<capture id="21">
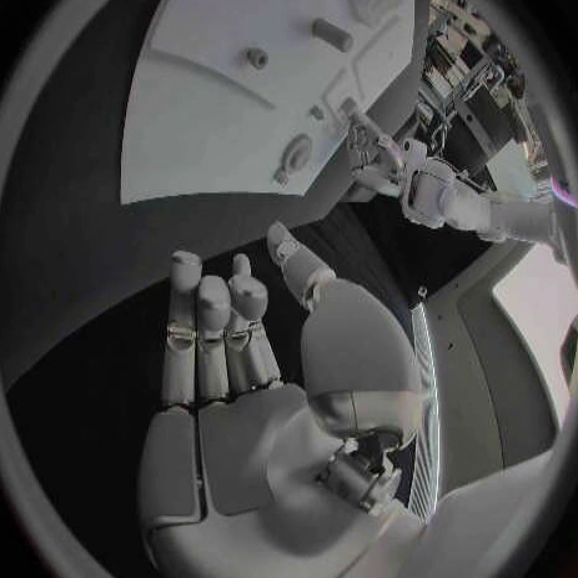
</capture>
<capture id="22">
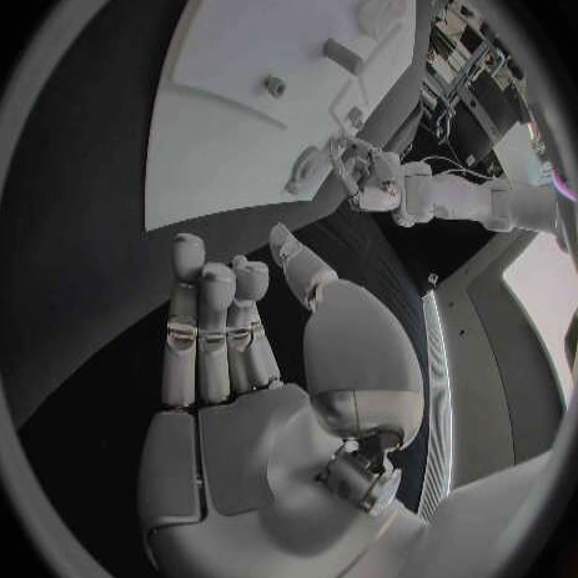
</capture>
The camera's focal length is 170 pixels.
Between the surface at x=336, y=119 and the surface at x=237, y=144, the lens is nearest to the surface at x=237, y=144.
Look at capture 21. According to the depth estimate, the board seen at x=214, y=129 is 0.124 m from the camera.
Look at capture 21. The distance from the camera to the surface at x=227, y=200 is 0.241 m.
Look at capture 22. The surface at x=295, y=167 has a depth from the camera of 0.242 m.
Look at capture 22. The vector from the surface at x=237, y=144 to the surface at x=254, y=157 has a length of 0.033 m.
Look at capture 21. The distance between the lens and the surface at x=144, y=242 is 0.160 m.
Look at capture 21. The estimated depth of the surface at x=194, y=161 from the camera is 0.135 m.
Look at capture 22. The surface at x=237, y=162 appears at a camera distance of 0.159 m.
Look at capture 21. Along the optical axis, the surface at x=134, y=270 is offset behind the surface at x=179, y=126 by 0.070 m.
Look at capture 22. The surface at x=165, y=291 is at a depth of 0.218 m.
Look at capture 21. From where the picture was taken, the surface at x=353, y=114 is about 0.206 m away.
